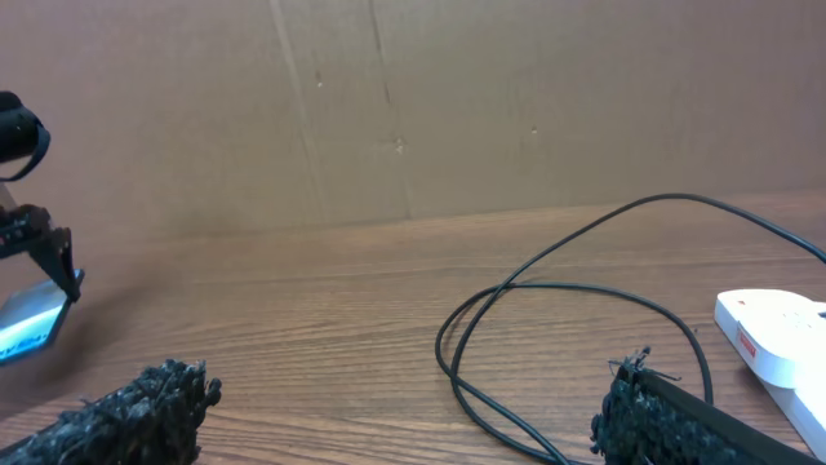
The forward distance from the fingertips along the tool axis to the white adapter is 0.155 m.
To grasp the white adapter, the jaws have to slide right.
